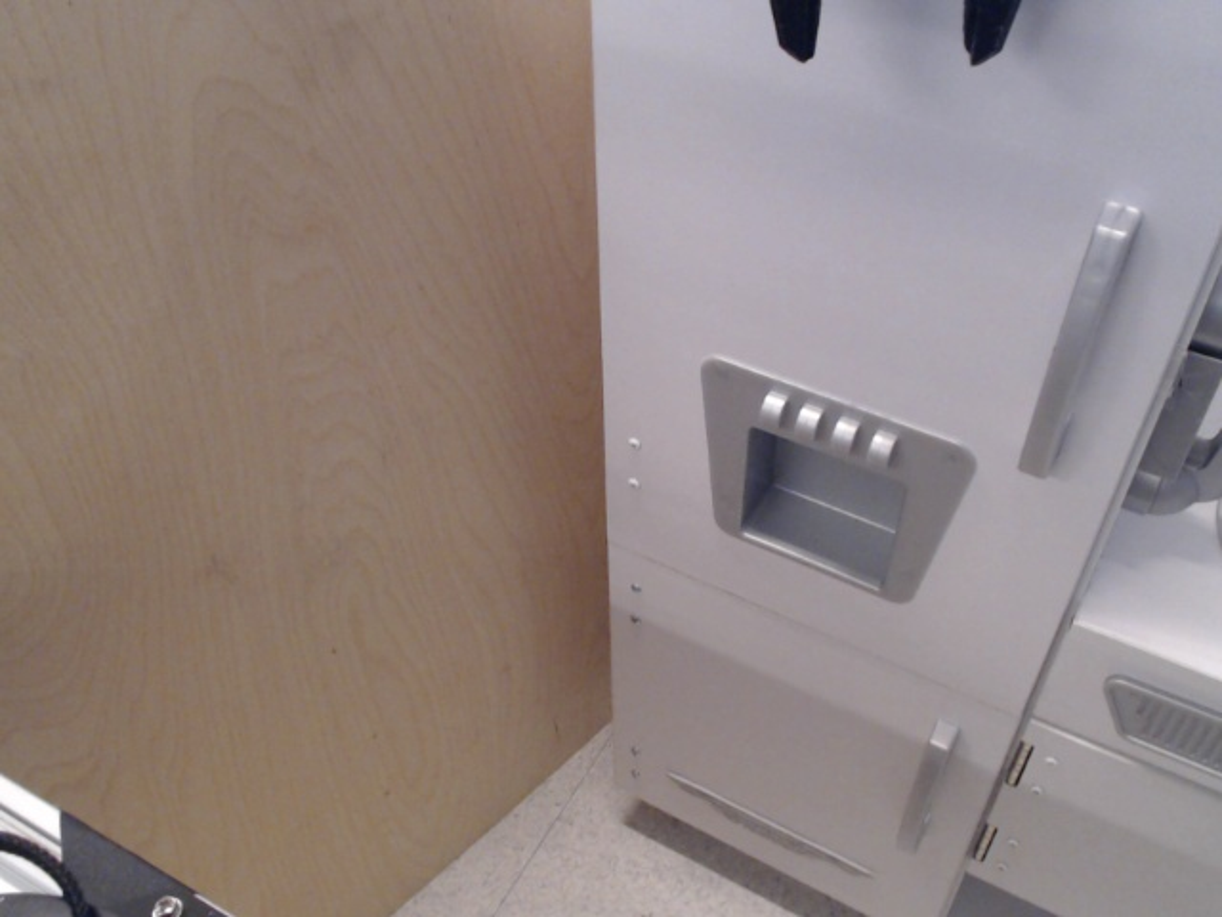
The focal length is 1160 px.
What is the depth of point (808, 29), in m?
0.369
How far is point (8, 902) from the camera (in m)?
0.259
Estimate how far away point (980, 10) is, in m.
0.353
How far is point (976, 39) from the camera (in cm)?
36.1
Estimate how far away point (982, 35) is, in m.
0.360
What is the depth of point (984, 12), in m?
0.353
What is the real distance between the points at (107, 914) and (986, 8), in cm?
34.1
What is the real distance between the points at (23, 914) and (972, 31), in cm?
35.4
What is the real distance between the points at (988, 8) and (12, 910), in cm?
35.5
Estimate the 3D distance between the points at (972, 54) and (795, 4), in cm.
5.8
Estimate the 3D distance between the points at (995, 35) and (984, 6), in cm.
1.1
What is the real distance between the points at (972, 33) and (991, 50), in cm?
0.8
